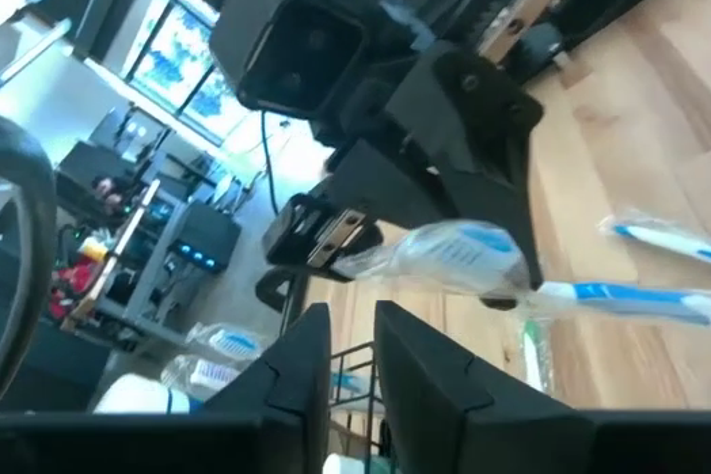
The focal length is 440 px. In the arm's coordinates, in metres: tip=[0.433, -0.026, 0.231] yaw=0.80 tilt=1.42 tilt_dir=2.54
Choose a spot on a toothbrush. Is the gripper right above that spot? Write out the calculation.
Toothbrush: at (689, 247)
Going straight down, the gripper lands: below the image
Offset right in the image ≈ 0.089 m
Offset up in the image ≈ 0.141 m
Image right, in the arm's axes = (cos(yaw), sin(yaw)) = (cos(0.80), sin(0.80)) = (0.697, 0.717)
Image up, in the arm's axes = (-sin(yaw), cos(yaw)) = (-0.717, 0.697)
Move = offset right × image right + offset up × image up = 0.089 × (0.697, 0.717) + 0.141 × (-0.717, 0.697) = (-0.039, 0.162) m
New position = tip + move = (0.433, -0.026) + (-0.039, 0.162) = (0.394, 0.136) m
Distance to move = √((-0.039)² + 0.162²) = 0.167 m
Lined up (within 0.02 m)? 0.167 ≥ 0.02, so no
